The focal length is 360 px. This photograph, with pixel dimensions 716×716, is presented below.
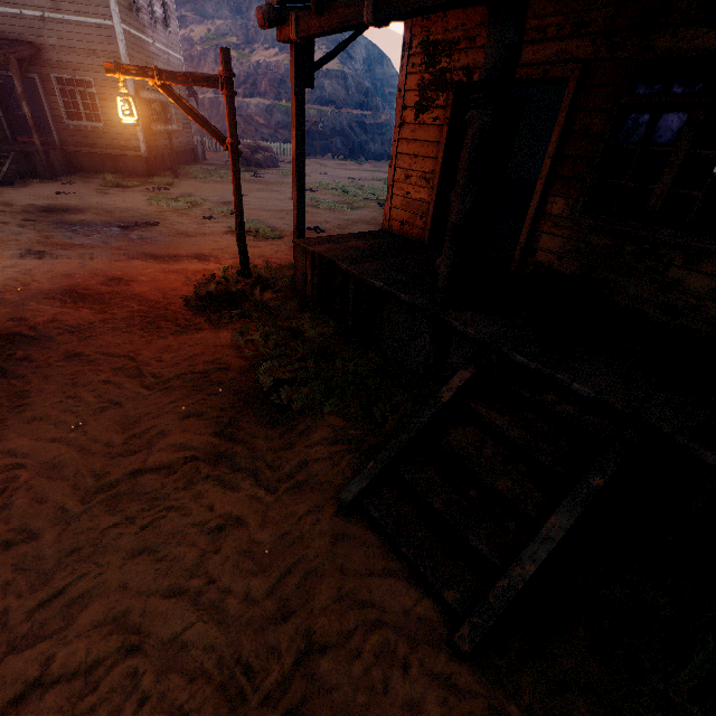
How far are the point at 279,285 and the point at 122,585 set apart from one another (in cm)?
452

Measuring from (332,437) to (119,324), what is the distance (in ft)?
12.1

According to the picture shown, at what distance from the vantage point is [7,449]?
311cm

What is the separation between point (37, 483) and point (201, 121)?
5.34 metres

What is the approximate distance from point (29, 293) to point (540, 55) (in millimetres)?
7810

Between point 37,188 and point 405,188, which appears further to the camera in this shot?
point 37,188

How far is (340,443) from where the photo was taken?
3473 millimetres

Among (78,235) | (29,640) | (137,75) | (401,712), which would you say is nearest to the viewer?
(401,712)

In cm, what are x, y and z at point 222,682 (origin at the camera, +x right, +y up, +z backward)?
(-73, -175, -193)

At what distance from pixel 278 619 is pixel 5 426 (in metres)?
3.14

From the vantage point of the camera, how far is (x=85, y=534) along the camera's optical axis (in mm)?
2541

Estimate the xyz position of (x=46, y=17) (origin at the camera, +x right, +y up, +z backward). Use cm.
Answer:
(-1083, 1184, -1245)

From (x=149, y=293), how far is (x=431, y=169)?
5.02 metres

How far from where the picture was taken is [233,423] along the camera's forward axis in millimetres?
3594

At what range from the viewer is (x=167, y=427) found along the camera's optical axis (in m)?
3.45

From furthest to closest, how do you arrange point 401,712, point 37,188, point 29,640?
point 37,188, point 29,640, point 401,712

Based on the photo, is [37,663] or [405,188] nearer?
[37,663]

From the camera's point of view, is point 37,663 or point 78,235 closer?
point 37,663

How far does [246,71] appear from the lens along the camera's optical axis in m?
32.7

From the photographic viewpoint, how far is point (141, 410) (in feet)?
11.9

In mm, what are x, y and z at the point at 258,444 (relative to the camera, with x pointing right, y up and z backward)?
(-936, -820, -3385)

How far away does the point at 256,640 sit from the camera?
2.10 m

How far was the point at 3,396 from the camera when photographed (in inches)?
144
